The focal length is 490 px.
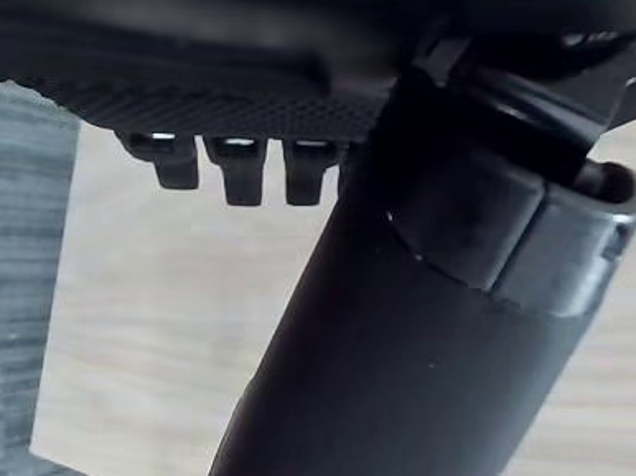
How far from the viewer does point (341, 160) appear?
11.0 cm

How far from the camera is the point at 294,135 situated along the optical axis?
0.284 feet

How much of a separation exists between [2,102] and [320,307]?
2.295 feet

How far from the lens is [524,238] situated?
0.148ft

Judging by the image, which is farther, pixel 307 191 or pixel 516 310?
pixel 307 191

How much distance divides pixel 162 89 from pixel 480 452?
0.187 feet

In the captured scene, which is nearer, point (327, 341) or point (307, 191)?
point (327, 341)

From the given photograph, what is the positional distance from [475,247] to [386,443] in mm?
22

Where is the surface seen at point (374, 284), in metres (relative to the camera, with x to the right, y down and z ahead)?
(0.006, 0.005, 0.049)

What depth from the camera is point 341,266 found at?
52 millimetres

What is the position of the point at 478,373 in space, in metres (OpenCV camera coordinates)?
(0.016, 0.013, 0.047)

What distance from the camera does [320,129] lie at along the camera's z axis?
7.8 cm

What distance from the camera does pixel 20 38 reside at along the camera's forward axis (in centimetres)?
5.0

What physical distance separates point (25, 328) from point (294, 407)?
64.4 cm

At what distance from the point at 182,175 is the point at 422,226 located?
100mm

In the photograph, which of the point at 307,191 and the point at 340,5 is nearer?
the point at 340,5

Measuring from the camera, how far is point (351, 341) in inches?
1.95

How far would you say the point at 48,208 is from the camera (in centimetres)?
63.0

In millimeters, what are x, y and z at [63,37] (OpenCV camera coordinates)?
(-24, -19, 49)

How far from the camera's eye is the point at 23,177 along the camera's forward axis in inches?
24.19
